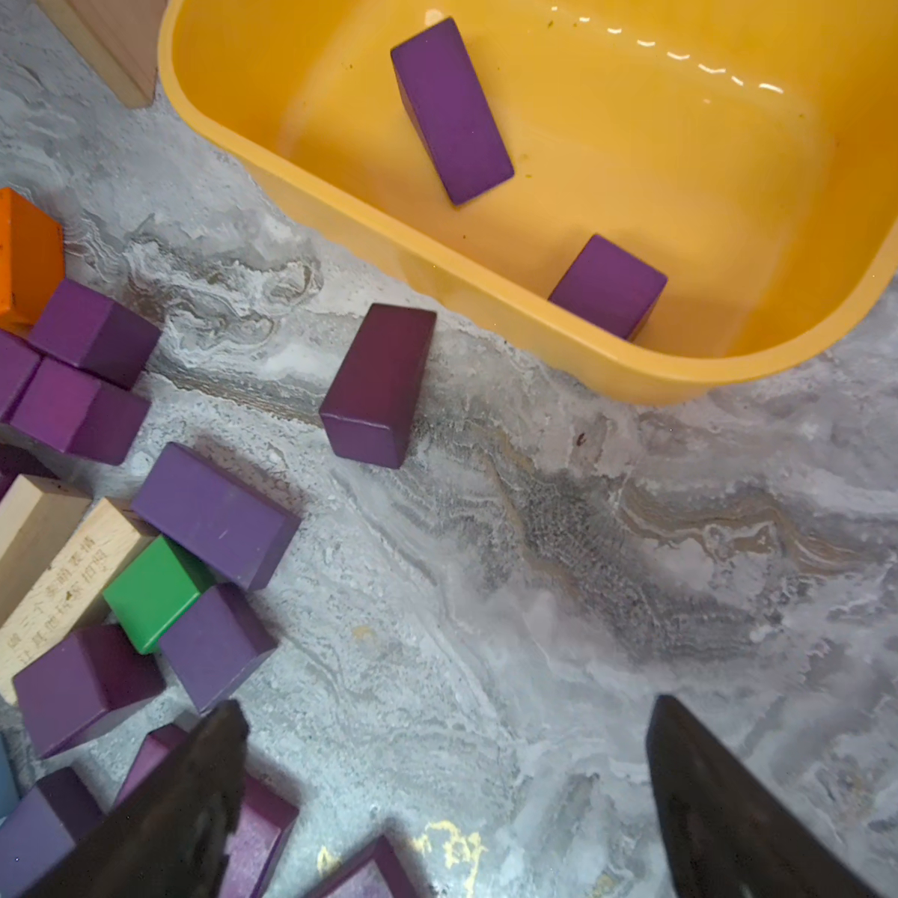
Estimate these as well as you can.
To pass between the purple bar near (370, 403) and the green block near (161, 584) without going around either, which side of the purple bar should the fingers skim past, right or left? Left
Project the centers of the purple cube near (440, 88) and the green block near (161, 584) onto the image's horizontal axis. Which end of the resulting interval, left or right, comes from the purple cube near (440, 88)? Right
If the camera pans right, does the purple brick near (206, 509) leave the frame earlier or later than whatever is at the centre right now? Earlier
If this image were rotated 180 degrees, which side of the purple brick near (206, 509) would the gripper be on, right or left? Left
Scanning this photo from top to bottom, which of the green block near (161, 584) or the purple bar do you reach last? The green block
With a gradient filter shading the lower part of the frame, which of the purple cube near (440, 88) or the purple bar receives heavier shading? The purple bar
